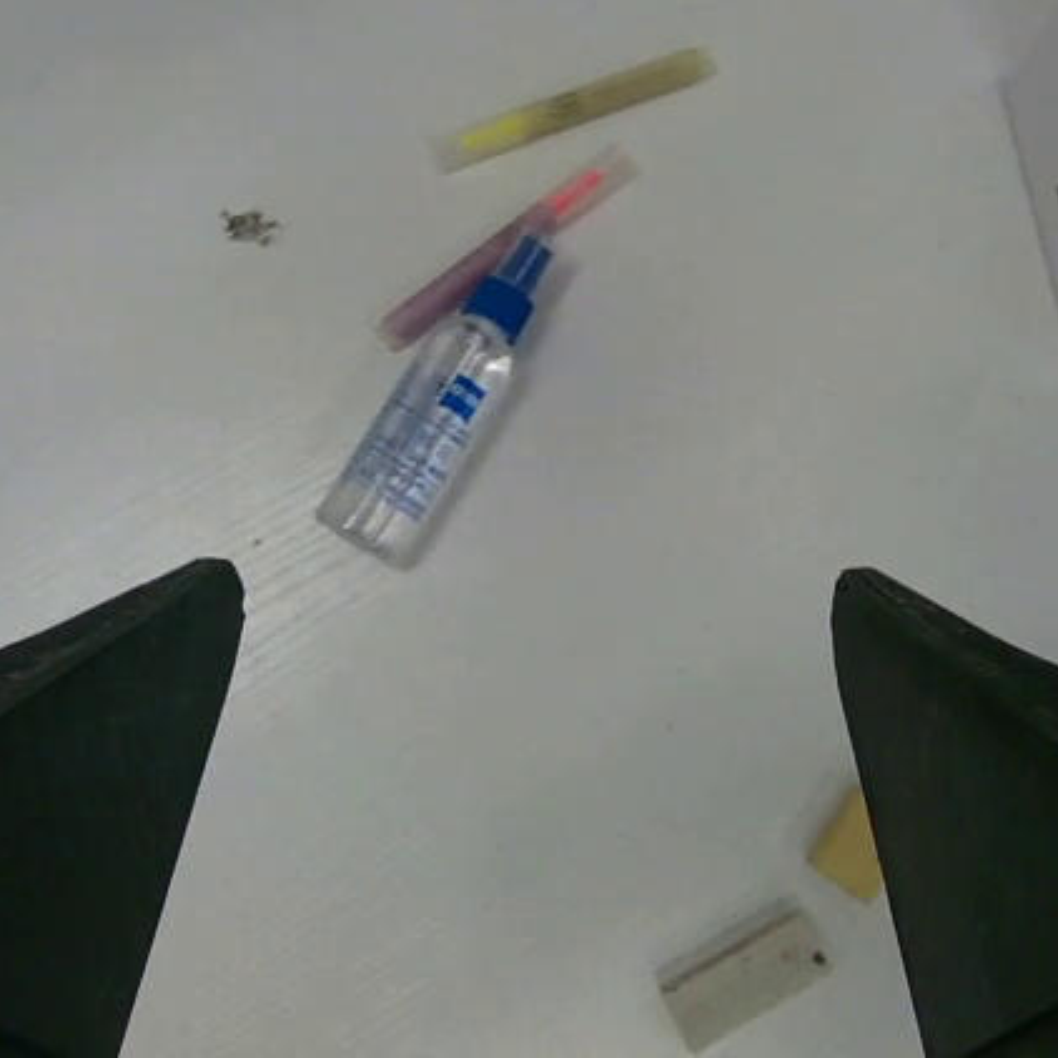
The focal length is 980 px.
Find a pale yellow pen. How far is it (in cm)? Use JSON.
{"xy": [680, 68], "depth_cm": 39.1}
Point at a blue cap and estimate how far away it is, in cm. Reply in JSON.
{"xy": [502, 299], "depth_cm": 34.8}
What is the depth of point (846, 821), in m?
0.330
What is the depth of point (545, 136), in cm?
38.8
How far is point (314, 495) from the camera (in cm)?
35.5
